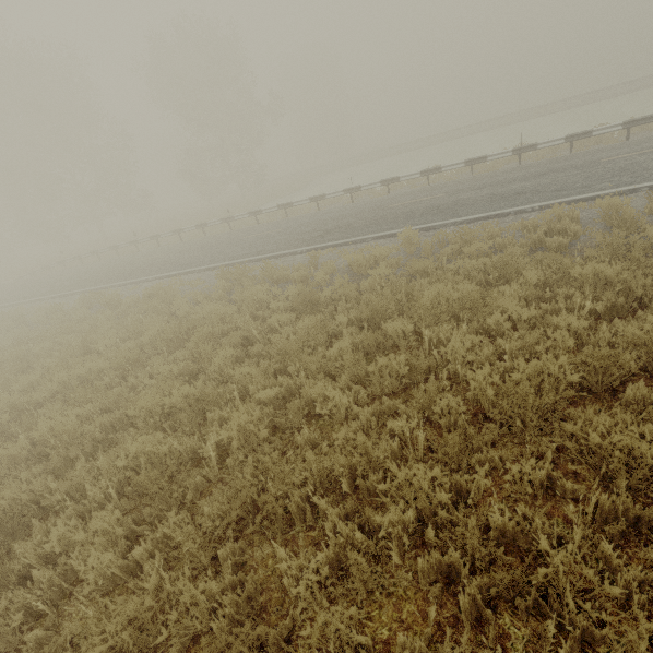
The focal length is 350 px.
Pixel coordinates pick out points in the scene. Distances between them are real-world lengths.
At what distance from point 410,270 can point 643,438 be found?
5480mm

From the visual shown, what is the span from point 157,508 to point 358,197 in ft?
65.1

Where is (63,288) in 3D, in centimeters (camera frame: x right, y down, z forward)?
(-1403, -203, 1898)

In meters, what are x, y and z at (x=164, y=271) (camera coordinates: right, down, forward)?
(-7.29, -2.49, 15.90)

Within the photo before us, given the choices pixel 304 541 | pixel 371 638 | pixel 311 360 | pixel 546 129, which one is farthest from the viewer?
pixel 546 129

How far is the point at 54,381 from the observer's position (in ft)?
26.1

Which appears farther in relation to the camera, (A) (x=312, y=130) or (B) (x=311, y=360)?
(A) (x=312, y=130)

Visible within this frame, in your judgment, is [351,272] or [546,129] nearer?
[351,272]

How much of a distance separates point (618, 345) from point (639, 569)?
2.54 m

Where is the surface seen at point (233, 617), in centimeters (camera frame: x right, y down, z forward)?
(-77, 242, 293)

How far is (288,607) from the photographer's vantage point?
3092mm

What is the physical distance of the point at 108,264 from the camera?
72.1 ft

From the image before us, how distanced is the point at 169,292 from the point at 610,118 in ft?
112

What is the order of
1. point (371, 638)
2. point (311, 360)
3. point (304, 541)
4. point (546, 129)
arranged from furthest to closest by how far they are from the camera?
point (546, 129), point (311, 360), point (304, 541), point (371, 638)

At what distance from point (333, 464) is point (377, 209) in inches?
503

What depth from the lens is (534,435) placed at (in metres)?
3.84

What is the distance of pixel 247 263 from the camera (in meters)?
13.6

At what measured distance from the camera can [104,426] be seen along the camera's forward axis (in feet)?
19.9

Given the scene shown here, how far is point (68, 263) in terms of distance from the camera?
30209mm

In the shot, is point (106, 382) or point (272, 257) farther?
point (272, 257)

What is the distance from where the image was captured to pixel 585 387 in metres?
4.12

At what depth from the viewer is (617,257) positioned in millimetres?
6353
